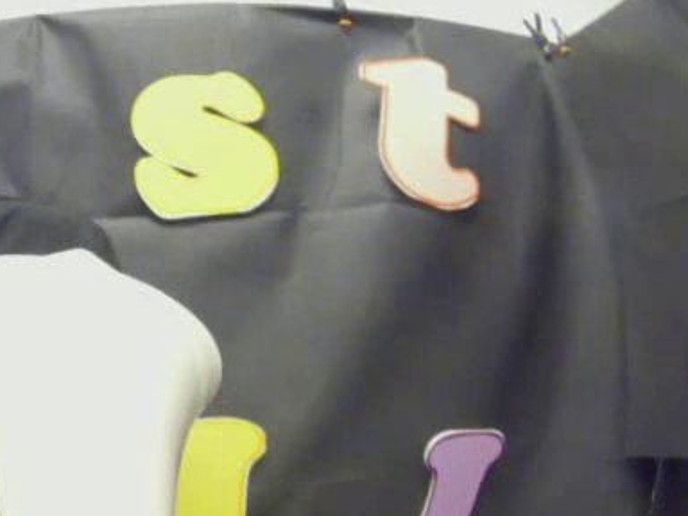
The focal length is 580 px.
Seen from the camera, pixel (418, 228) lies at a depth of 83.4 cm.
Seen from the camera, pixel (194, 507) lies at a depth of 63.6 cm.
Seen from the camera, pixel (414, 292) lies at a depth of 80.4 cm.
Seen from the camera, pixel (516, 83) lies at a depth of 97.5 cm.
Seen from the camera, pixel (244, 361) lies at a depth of 71.1 cm.
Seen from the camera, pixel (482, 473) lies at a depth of 79.2 cm.
